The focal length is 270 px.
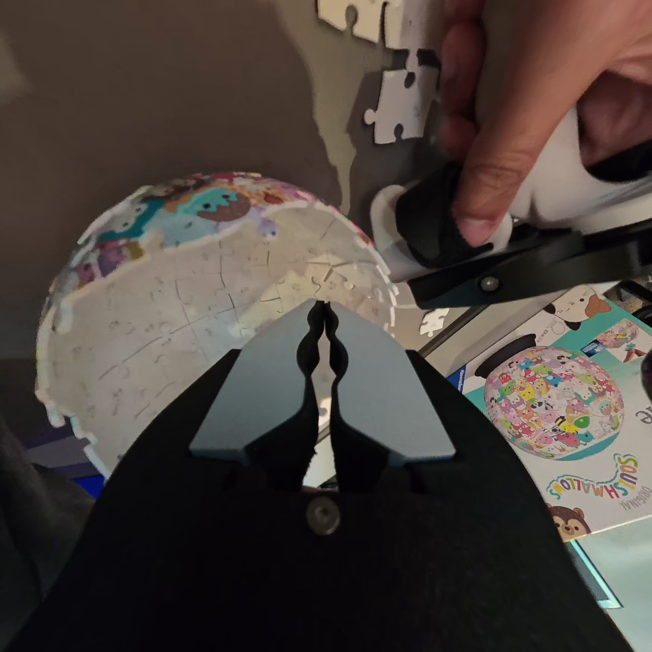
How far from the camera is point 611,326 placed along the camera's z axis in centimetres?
27.3

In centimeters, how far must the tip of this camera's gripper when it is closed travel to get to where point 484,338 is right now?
27.2

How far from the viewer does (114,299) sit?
73mm

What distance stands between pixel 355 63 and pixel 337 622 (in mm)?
172

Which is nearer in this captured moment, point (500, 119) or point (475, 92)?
point (500, 119)

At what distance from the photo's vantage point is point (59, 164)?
0.11 metres

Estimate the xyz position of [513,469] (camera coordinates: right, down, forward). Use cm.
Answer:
(4.2, 3.2, 6.1)

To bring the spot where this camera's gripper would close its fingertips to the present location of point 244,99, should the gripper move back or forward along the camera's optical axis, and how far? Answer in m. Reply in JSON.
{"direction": "back", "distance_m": 0.029}

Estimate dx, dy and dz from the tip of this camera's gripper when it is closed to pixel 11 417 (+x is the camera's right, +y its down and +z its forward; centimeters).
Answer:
(-23.0, 7.7, 5.8)

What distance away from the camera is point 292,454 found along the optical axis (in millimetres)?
70

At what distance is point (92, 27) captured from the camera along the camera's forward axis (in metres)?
0.09

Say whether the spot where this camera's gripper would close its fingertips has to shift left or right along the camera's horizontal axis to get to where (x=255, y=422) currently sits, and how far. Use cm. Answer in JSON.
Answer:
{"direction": "left", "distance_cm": 1.7}

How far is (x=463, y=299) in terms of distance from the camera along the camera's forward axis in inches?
4.41

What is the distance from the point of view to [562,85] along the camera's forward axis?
0.07 m

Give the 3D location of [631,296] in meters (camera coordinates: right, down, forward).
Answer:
(1.798, -0.173, 1.610)

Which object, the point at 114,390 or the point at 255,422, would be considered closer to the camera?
the point at 255,422

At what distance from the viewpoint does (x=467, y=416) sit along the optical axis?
0.07 metres

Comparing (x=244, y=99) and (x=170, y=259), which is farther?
(x=244, y=99)

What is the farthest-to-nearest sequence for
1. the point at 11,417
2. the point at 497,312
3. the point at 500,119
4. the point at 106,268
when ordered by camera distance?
the point at 497,312 → the point at 11,417 → the point at 500,119 → the point at 106,268

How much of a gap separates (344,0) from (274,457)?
0.16 meters

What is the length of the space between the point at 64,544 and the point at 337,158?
29.0cm

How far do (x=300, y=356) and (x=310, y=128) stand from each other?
0.11 meters

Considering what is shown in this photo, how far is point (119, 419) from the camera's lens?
3.97 inches

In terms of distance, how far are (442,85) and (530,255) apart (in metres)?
0.08

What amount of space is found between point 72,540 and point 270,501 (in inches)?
9.29

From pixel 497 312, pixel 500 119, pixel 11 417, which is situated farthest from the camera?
pixel 497 312

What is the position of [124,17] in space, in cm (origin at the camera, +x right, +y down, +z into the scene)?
(-6.7, -10.2, 9.0)
